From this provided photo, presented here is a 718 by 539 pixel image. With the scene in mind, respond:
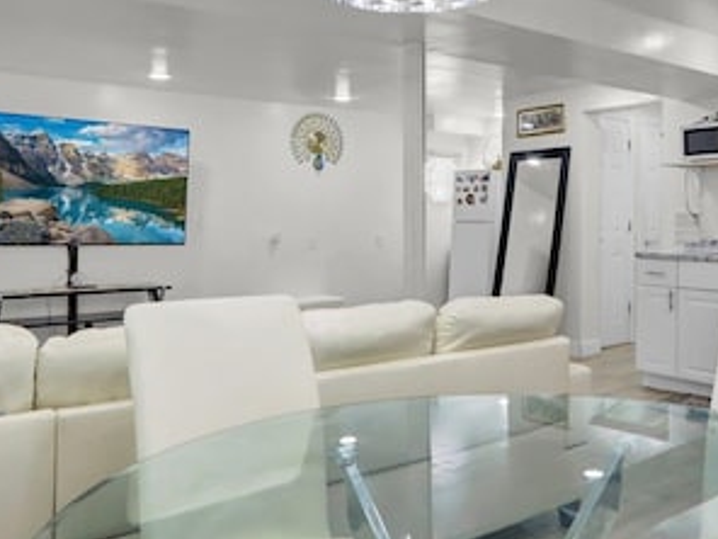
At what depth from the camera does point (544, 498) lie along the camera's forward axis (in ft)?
7.11

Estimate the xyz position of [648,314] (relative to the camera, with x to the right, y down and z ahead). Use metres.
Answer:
(2.00, 0.31, 4.98)

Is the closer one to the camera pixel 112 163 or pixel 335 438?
pixel 335 438

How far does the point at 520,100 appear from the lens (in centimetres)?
667

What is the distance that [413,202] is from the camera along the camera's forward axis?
13.3 ft

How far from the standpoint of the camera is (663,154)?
18.2ft

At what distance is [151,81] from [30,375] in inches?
201

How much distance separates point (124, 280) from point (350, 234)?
7.90 feet

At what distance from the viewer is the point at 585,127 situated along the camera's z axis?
6.10 metres

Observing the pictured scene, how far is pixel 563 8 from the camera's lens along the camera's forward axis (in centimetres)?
358

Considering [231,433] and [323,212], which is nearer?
[231,433]

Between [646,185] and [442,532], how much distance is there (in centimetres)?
530

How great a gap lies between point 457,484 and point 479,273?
16.7 ft

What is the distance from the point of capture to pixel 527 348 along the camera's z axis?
272 centimetres

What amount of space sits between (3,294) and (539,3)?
4555 millimetres

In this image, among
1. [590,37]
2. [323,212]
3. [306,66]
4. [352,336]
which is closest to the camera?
[352,336]

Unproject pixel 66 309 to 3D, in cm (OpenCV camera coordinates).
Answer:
(-235, 30, 640)

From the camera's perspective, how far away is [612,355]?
6.13 m

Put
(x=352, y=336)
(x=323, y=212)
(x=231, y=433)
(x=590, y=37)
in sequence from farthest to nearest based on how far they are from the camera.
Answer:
(x=323, y=212) → (x=590, y=37) → (x=352, y=336) → (x=231, y=433)

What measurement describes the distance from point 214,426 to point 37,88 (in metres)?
5.27

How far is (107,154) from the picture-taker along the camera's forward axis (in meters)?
6.58

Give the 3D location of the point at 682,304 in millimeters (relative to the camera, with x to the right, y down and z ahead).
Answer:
(2150, 231, 4763)

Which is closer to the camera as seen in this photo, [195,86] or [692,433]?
[692,433]
